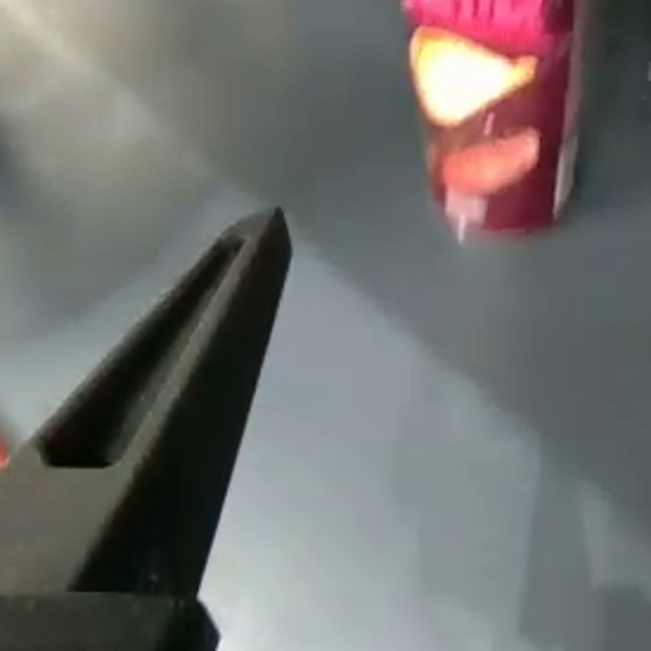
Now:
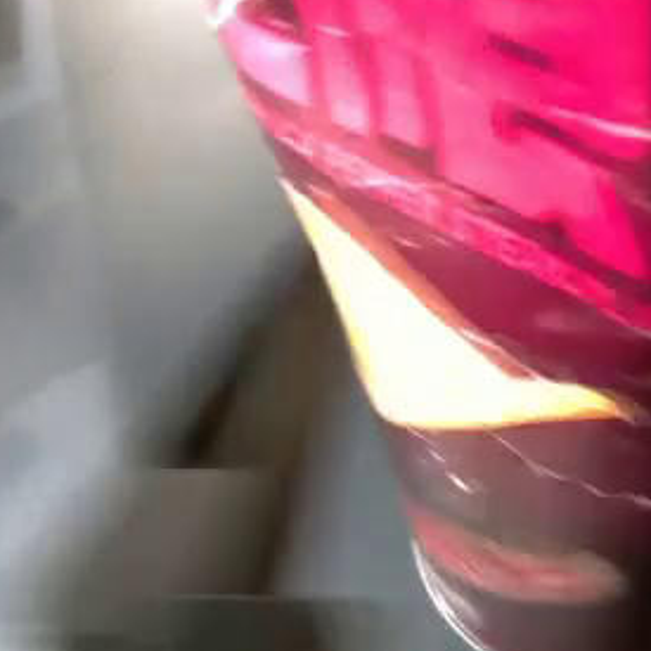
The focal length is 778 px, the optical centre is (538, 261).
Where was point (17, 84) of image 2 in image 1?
[40, 71]
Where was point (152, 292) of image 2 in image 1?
[233, 161]
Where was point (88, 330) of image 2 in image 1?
[208, 187]
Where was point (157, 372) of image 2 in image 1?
[264, 194]
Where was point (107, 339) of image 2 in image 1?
[223, 188]
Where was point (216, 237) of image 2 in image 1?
[252, 127]
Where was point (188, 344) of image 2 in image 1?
[273, 178]
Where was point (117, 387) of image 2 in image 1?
[246, 205]
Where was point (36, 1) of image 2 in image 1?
[3, 13]
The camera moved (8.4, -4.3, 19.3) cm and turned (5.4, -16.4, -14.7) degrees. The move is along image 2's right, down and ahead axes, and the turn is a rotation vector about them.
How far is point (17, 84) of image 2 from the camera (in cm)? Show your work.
Match in image 1: (40, 71)
Lens distortion: small
Without the rotation = (40, 71) rotated by (-5.4, 16.4, 14.7) degrees = (361, 87)
Shift in x = 361 - 17 = 344 px
Pixels from centre = 361 - 538 = -177 px
Depth = (focal length × move right - pixels from centre × move ahead) / shift = (778 × 8.4 - (-177) × 19.3) / 344 = (6535.2 - (-3416.1)) / 344 = 9951.3 / 344 = 28.9 cm
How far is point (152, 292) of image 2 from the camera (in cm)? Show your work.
Match in image 1: (233, 161)
Lens distortion: small
Without the rotation = (233, 161) rotated by (-5.4, 16.4, 14.7) degrees = (493, 197)
Shift in x = 493 - 152 = 341 px
Pixels from centre = 493 - 538 = -45 px
Depth = (focal length × move right - pixels from centre × move ahead) / shift = (778 × 8.4 - (-45) × 19.3) / 341 = (6535.2 - (-868.5)) / 341 = 7403.7 / 341 = 21.7 cm
